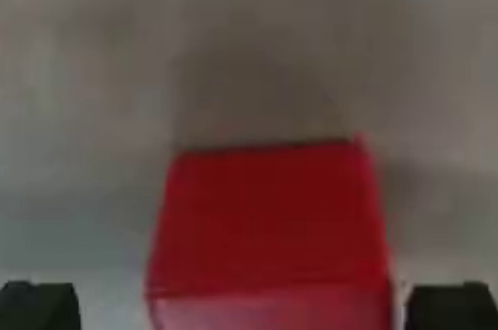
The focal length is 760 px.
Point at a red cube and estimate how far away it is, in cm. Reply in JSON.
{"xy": [266, 275], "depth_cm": 14.3}
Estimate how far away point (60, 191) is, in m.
0.20
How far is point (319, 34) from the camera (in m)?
0.18
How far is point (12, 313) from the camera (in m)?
0.12
